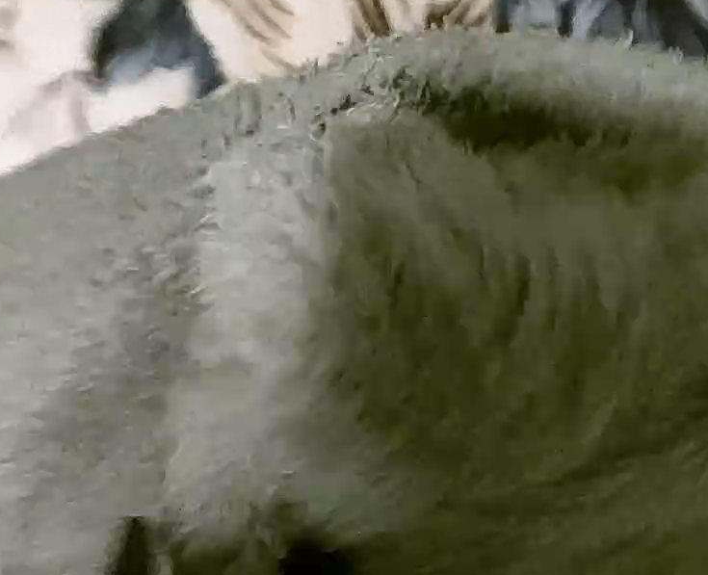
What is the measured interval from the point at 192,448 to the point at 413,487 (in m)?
0.040

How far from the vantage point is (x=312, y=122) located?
0.320ft

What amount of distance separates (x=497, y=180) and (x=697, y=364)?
0.147 ft

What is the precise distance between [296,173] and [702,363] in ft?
0.247

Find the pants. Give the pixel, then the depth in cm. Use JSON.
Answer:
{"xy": [425, 357], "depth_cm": 9.4}

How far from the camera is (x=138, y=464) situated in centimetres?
10.2

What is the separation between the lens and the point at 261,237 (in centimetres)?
9.9

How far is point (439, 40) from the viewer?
0.094 meters

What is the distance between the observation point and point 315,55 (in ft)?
0.325

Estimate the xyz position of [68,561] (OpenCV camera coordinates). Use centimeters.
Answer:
(-5.8, 5.6, 10.3)

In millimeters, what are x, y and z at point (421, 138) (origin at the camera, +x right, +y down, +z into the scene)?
(12, -24, 95)

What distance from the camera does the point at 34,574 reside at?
106 millimetres

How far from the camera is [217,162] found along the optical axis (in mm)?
101

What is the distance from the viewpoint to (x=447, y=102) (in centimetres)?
9.3
